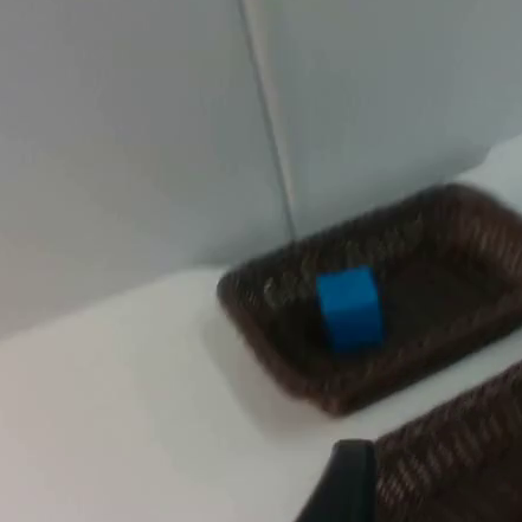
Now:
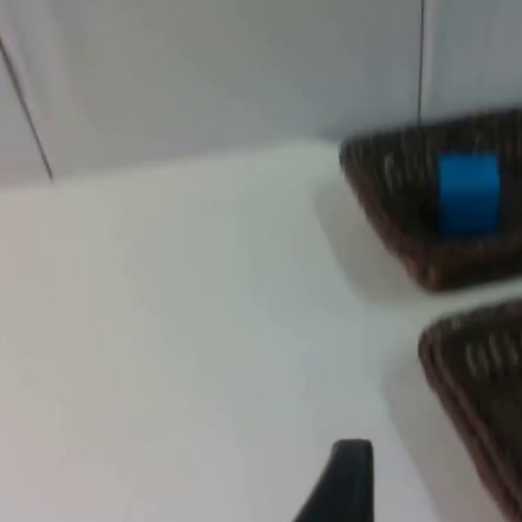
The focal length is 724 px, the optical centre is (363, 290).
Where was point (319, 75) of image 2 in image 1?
[180, 208]
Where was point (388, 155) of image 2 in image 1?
[267, 282]
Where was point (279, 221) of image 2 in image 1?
[168, 368]
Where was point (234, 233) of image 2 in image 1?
[123, 392]
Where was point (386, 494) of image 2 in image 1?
out of view
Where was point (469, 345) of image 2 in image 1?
[380, 479]
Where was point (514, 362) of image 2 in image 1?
[426, 481]
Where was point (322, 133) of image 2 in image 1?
[196, 260]
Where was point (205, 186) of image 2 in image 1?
[84, 343]
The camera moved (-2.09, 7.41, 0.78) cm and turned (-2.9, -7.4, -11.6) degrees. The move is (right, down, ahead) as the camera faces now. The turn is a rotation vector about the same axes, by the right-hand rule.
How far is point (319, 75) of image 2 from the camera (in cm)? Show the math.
Match in image 1: (180, 208)
Lens distortion: small
With the camera's turn undone = (180, 208) rotated by (2.9, 7.4, 11.6) degrees = (299, 148)
Shift in y = 148 - 75 = 73 px
Pixels from centre = 148 - 290 = -142 px
Depth = (focal length × move down - pixels from centre × move ahead) / shift = (724 × 7.41 - (-142) × 0.78) / 73 = (5364.84 - (-110.76)) / 73 = 5475.6 / 73 = 75.0 cm
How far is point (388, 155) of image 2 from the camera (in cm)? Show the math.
Match in image 1: (267, 282)
Lens distortion: small
With the camera's turn undone = (267, 282) rotated by (2.9, 7.4, 11.6) degrees = (368, 236)
Shift in y = 236 - 155 = 81 px
Pixels from centre = 236 - 290 = -54 px
Depth = (focal length × move down - pixels from centre × move ahead) / shift = (724 × 7.41 - (-54) × 0.78) / 81 = (5364.84 - (-42.12)) / 81 = 5406.96 / 81 = 66.8 cm
